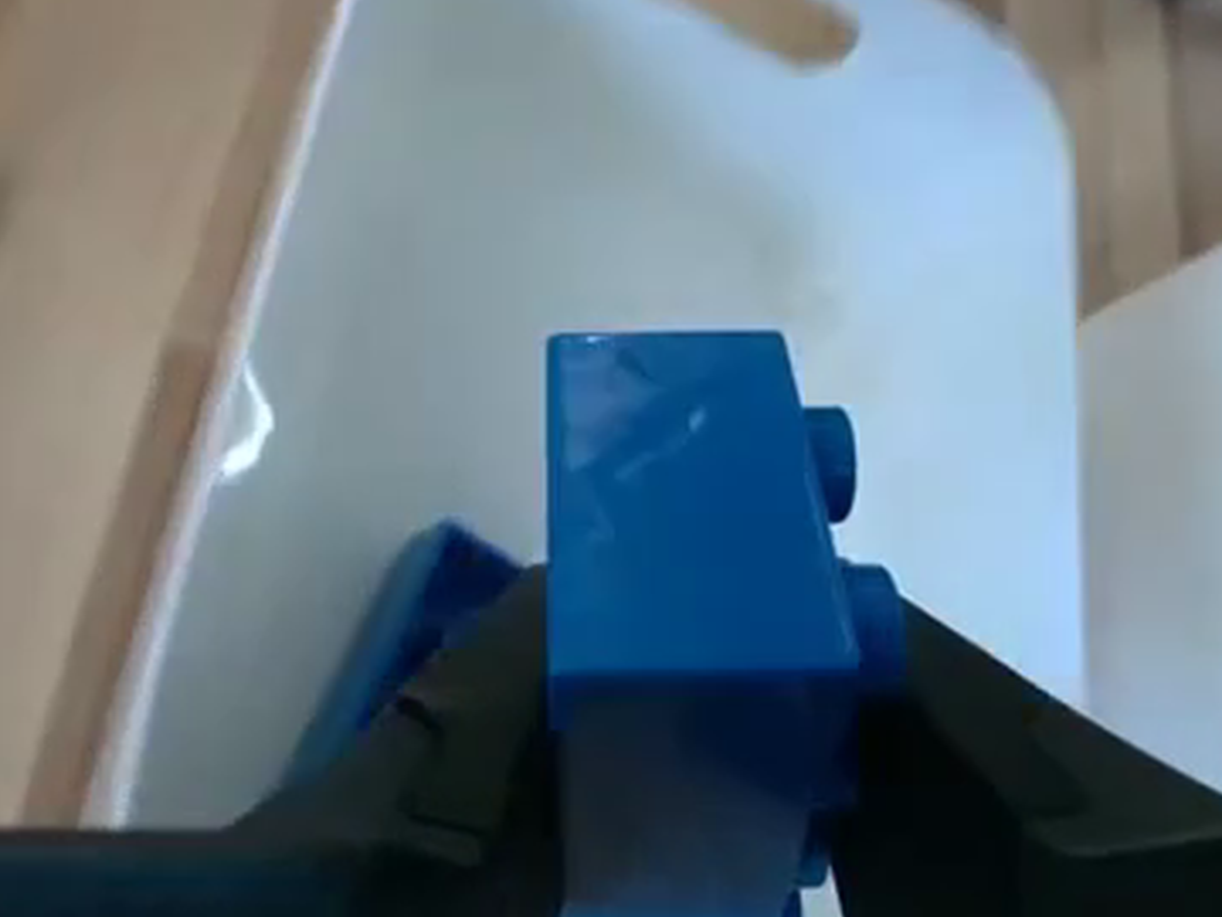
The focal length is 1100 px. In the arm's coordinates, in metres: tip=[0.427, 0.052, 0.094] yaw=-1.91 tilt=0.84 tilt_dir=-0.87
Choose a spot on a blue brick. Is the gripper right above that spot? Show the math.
Blue brick: at (670, 606)
Going straight down, the gripper lands at: (362, 716)
Error right in the picture: about -0.020 m (measured in the arm's xy plane; from this camera angle, the point appears right of the landing spot)
Error up in the picture: about -0.005 m (measured in the arm's xy plane; from this camera angle, the point appears above the landing spot)
Picture right, in the arm's axes = (cos(yaw), sin(yaw)) = (cos(-1.91), sin(-1.91)) = (-0.333, -0.943)
Picture up, in the arm's axes = (-sin(yaw), cos(yaw)) = (0.943, -0.333)
Move = error right * picture right + error up * picture up = -0.020 * (-0.333, -0.943) + (-0.005) * (0.943, -0.333) = (0.002, 0.021) m
Target = tip + move = (0.427, 0.052) + (0.002, 0.021) = (0.429, 0.073) m
Distance to move = sqrt(0.002^2 + 0.021^2) = 0.021 m
Lined up (within 0.02 m)? 0.021 >= 0.02, so no
